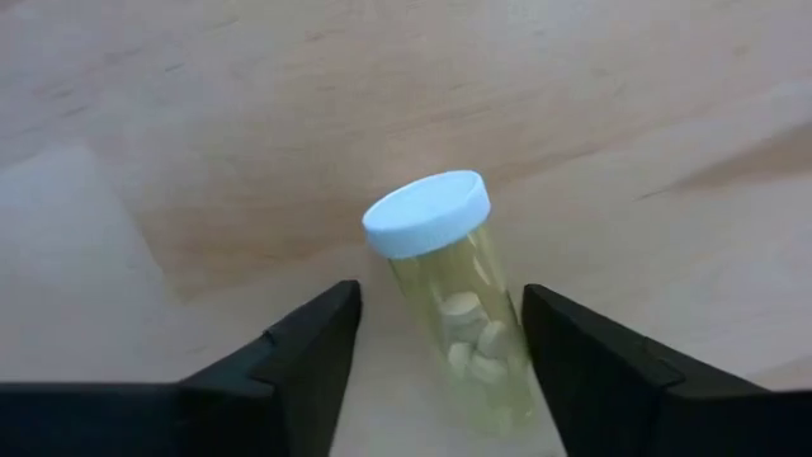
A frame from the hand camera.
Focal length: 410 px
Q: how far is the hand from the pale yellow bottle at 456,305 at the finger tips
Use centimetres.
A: 1.6 centimetres
